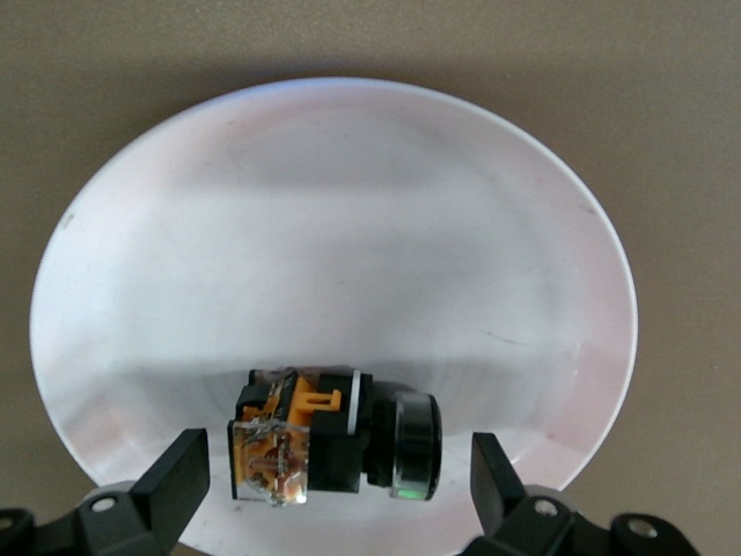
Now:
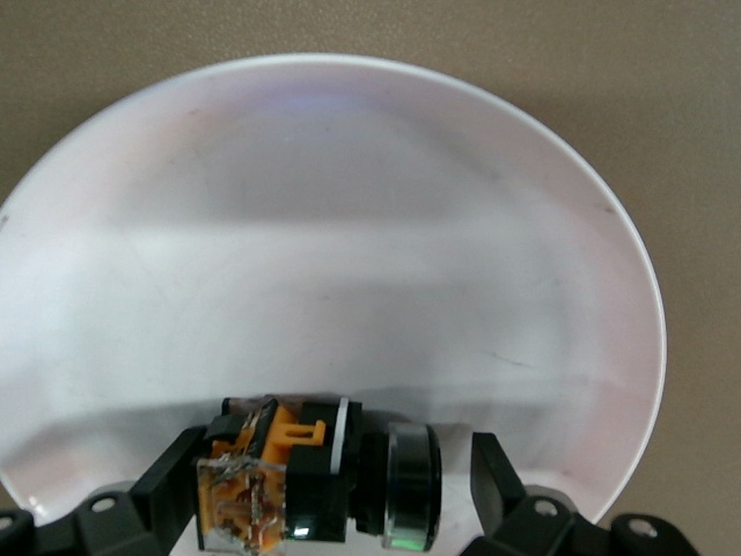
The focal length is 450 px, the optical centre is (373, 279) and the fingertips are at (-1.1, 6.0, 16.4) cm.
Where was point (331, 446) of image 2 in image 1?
[347, 411]
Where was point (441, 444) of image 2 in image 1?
[442, 411]
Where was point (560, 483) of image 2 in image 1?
[546, 445]
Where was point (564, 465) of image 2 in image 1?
[549, 429]
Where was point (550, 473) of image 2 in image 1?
[536, 436]
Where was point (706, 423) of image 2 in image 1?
[674, 393]
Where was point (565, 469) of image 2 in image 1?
[550, 433]
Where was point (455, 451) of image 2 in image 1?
[454, 416]
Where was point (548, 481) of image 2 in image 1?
[534, 443]
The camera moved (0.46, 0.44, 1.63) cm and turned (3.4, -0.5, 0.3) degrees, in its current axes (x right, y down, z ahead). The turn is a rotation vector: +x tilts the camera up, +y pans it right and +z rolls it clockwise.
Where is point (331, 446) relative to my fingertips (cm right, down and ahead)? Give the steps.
Match in image 1: (347, 411)
Lens distortion: small
Corrected for the turn = (347, 411) rotated by (-3.4, 0.5, -0.3) degrees = (351, 441)
Disparity in x = 351 - 331 = 20 px
Pixels from centre = 351 - 373 = -22 px
Depth = (focal length * move right - pixels from centre * move ahead) / disparity = (450 * 0.46 - (-22) * 1.63) / 20 = (207 - (-35.86)) / 20 = 242.86 / 20 = 12.1 cm
Right of the camera = (x - centre x) * depth / focal length = (331 - 373) * 12.1 / 450 = -1.1 cm
Down from the camera = (y - centre y) * depth / focal length = (446 - 279) * 12.1 / 450 = 4.5 cm
From the fingertips = (right, down, depth) - fingertips = (-1.1, 4.5, 12.1) - (-1.1, 6.0, 16.4) = (0.0, -1.5, -4.3) cm
Is that point where the fingertips would close? no
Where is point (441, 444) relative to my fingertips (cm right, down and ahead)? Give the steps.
Match in image 1: (442, 411)
Lens distortion: small
Corrected for the turn = (442, 411) rotated by (-3.4, 0.5, -0.3) degrees = (448, 440)
Disparity in x = 448 - 441 = 7 px, too small to triangulate
Depth by eye: about 14.7 cm
Right of the camera = (x - centre x) * depth / focal length = (441 - 373) * 14.7 / 450 = 2.2 cm
Down from the camera = (y - centre y) * depth / focal length = (444 - 279) * 14.7 / 450 = 5.4 cm
From the fingertips = (right, down, depth) - fingertips = (2.2, 5.4, 14.7) - (-1.1, 6.0, 16.4) = (3.3, -0.6, -1.7) cm
Is that point where the fingertips would close? maybe
